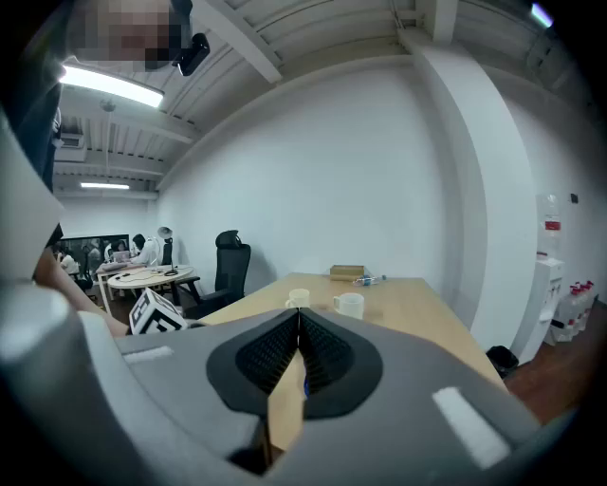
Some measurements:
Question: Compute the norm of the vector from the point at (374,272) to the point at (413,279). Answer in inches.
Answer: 10.3 in

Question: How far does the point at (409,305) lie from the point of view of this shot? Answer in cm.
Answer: 50.5 cm

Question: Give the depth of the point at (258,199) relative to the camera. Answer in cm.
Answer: 129.1 cm

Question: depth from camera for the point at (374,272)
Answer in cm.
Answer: 90.1 cm

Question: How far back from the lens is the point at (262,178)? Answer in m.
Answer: 1.256 m

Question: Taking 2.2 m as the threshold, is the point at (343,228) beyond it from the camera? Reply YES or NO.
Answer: NO

